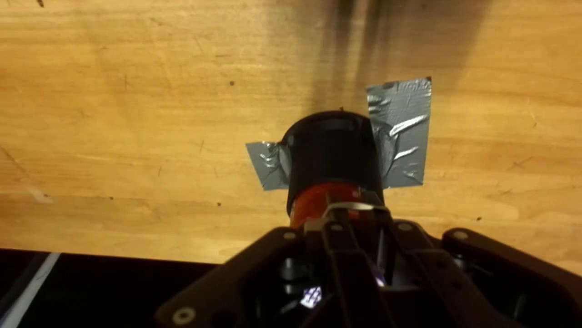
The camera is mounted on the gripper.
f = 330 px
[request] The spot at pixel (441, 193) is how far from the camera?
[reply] 13.3 inches
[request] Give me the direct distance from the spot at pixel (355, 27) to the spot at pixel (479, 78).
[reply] 3.9 inches
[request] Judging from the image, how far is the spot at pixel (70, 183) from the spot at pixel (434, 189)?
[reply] 15.8 inches
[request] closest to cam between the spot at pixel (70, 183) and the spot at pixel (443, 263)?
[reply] the spot at pixel (443, 263)
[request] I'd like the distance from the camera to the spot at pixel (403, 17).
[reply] 8.5 inches
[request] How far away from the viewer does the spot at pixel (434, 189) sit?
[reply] 13.2 inches
